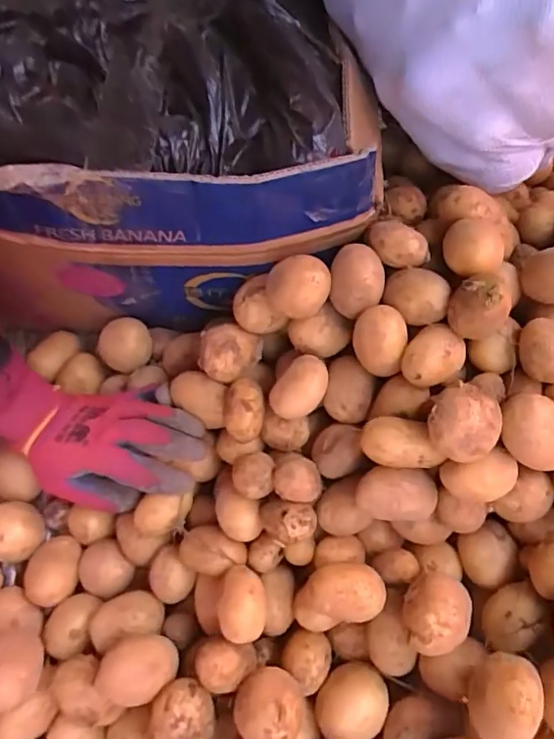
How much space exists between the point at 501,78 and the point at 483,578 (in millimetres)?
362

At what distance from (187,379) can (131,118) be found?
0.654 ft

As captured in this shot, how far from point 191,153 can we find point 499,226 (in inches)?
9.47

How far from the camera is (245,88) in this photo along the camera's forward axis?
41.8cm

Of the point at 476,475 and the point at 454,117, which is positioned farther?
the point at 454,117

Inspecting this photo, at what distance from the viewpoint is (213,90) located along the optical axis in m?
0.402

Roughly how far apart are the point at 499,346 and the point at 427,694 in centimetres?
25.1

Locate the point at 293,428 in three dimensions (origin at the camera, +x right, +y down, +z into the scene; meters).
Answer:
(0.013, 0.046, 0.428)

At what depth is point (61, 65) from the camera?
1.328 ft

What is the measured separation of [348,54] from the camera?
1.491 feet

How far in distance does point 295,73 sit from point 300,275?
148 millimetres

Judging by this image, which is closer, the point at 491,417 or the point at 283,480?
the point at 491,417

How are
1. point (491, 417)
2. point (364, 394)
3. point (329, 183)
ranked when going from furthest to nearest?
point (364, 394) > point (329, 183) > point (491, 417)

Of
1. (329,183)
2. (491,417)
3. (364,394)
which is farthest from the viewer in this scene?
(364,394)

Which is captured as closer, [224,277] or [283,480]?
[283,480]

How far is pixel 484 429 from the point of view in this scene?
346 mm

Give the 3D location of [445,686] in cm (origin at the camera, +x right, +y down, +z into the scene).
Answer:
(11.5, 21.6, 37.3)

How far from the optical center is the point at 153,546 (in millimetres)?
453

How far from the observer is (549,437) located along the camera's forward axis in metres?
0.349

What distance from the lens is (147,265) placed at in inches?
17.10

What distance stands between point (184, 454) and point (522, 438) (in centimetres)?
25.2

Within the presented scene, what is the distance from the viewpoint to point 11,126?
1.204ft

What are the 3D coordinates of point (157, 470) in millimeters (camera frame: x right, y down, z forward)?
(-95, 80, 440)
